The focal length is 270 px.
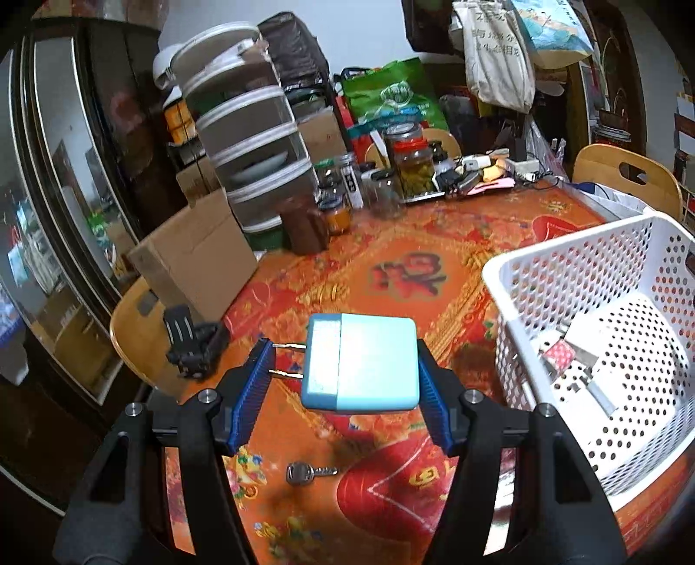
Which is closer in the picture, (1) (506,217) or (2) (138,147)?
(1) (506,217)

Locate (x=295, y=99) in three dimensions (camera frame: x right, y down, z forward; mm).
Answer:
(-169, -656, 840)

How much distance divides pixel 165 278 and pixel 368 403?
0.439m

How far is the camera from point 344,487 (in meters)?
0.193

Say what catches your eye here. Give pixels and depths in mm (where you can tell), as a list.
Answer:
- silver key [309, 472]: 211 mm
- black clip [195, 343]: 358 mm
- white perforated basket [582, 279]
- light blue plug adapter [361, 362]: 96 mm

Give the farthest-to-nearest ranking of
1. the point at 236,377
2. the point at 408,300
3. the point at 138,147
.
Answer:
the point at 138,147 → the point at 408,300 → the point at 236,377

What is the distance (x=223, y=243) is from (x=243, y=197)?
154 mm

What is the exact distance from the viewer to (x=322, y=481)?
0.203 meters

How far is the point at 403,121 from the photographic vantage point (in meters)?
0.958

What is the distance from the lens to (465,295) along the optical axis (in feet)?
1.123

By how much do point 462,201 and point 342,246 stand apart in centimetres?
30.6

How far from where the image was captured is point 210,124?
489 mm

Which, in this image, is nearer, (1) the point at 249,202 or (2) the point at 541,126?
(1) the point at 249,202

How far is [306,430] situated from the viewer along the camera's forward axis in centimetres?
25.9

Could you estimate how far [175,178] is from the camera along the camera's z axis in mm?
1017

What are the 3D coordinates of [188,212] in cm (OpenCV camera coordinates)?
(-28.0, -11.4, 42.7)

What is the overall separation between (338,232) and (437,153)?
0.346 meters

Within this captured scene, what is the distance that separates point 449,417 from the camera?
0.216 ft
